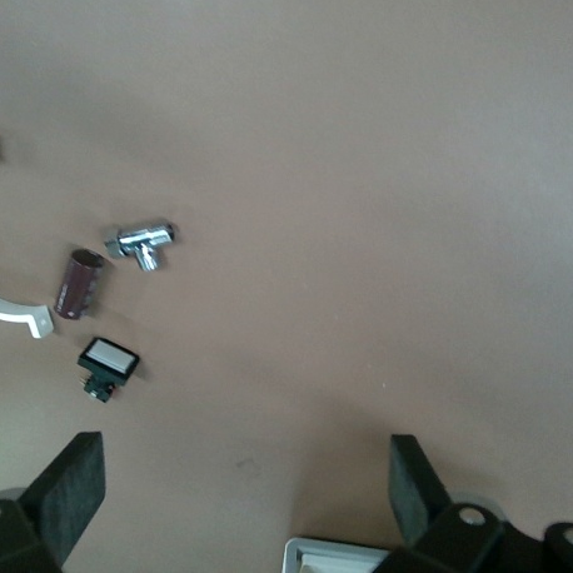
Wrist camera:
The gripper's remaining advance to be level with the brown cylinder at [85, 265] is 27 centimeters.
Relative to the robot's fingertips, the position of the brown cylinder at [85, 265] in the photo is higher.
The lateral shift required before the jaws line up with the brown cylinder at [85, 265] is 16 centimeters to the left.
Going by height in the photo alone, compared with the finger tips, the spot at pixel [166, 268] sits higher.
